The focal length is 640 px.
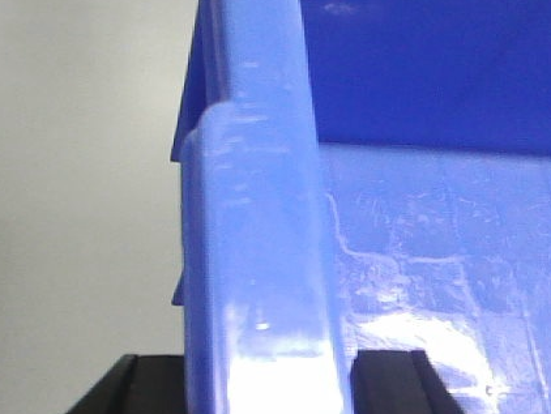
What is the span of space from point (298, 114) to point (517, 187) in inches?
10.34

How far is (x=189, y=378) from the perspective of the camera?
8.8 centimetres

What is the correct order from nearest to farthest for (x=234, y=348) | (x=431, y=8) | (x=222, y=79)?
(x=234, y=348), (x=222, y=79), (x=431, y=8)

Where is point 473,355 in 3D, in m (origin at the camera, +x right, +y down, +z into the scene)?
(0.090, 0.068, 0.300)

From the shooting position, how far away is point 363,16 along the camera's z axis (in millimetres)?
249

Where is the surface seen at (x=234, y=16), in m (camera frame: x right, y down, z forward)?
(-0.007, -0.034, 0.115)

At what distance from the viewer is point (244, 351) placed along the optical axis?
0.275ft

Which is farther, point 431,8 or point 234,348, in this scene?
point 431,8

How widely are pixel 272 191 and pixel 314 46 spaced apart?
17.7 centimetres

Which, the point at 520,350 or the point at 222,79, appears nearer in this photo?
the point at 222,79

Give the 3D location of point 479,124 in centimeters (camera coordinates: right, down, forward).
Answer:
(10.0, -4.1, 32.1)

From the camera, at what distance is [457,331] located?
0.301 meters

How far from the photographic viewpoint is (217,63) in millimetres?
116

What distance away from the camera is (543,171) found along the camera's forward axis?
349 millimetres

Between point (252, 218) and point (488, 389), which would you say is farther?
point (488, 389)

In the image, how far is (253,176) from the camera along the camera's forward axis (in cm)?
10.0

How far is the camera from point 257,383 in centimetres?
8.2

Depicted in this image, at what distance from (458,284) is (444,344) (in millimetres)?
32

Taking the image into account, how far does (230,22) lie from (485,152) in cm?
25.5

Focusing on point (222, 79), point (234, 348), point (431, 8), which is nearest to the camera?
point (234, 348)

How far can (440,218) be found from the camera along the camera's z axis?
12.67 inches

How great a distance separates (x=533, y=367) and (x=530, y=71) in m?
0.135

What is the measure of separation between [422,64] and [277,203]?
195 millimetres
